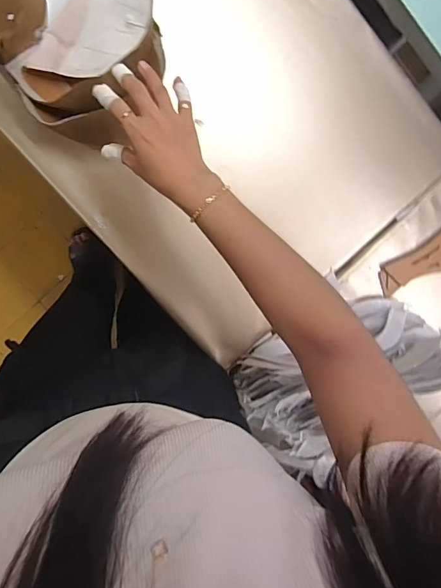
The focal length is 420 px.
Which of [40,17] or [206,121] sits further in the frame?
[206,121]

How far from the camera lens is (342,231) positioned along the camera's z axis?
682 millimetres

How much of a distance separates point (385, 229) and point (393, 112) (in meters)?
0.184

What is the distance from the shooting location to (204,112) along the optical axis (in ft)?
1.999

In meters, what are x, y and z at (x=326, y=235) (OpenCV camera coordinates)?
(0.167, -0.101, 0.682)

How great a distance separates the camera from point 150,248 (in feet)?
2.044

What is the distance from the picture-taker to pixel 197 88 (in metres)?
0.597

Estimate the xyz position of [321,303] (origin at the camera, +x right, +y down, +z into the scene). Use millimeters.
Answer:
(90, 4, 396)

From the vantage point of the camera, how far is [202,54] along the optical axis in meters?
0.585

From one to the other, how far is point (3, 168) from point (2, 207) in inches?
4.81

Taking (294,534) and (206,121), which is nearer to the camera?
(294,534)

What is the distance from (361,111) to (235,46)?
22.0cm

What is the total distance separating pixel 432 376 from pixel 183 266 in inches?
15.27

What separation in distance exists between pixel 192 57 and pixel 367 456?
55.8cm

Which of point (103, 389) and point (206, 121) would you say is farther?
point (206, 121)

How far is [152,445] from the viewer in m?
0.286

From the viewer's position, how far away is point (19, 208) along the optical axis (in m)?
1.229

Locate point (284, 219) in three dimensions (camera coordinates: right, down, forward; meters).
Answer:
(0.100, -0.125, 0.669)

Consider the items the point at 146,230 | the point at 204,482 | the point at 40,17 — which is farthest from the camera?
the point at 146,230

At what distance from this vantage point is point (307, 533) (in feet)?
0.811

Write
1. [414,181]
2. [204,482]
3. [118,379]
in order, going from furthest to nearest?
[414,181], [118,379], [204,482]

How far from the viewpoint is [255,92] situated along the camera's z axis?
616 millimetres
